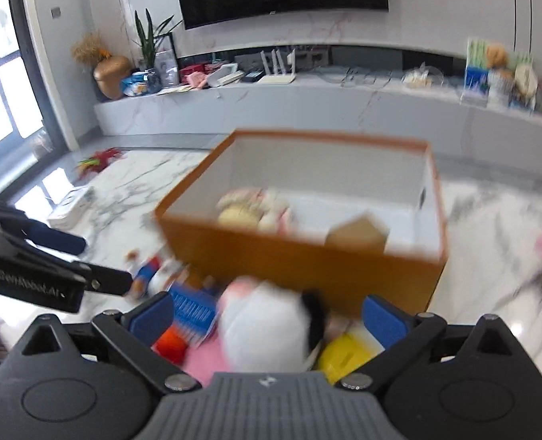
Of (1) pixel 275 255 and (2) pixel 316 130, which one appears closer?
(1) pixel 275 255

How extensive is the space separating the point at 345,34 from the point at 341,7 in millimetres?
193

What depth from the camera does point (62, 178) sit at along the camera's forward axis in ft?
5.665

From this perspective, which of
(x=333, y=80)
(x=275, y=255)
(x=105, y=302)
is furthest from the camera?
(x=333, y=80)

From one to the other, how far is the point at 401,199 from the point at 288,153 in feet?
0.619

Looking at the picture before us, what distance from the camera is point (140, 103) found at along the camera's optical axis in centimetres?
183.2

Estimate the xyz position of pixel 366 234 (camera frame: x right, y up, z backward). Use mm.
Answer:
(101, -15, -307)

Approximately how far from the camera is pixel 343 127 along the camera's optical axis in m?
1.443

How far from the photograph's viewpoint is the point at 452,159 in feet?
4.233

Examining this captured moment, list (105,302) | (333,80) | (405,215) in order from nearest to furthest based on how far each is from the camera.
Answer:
(105,302) < (405,215) < (333,80)

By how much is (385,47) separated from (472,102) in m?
0.539

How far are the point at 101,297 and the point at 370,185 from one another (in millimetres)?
434

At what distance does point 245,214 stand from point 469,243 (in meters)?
0.327

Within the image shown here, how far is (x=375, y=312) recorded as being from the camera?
112 mm

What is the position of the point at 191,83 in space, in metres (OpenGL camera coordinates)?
(-0.482, 0.834, -1.646)

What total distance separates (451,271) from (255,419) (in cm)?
38.4

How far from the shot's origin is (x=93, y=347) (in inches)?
2.96

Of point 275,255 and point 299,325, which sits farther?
point 275,255

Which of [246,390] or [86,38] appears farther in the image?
[86,38]

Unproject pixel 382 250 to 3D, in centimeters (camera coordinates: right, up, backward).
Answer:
(9.6, -2.6, -24.3)

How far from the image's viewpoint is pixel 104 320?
8.1cm

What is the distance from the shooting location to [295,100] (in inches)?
57.02

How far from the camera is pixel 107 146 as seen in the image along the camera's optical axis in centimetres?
200.0
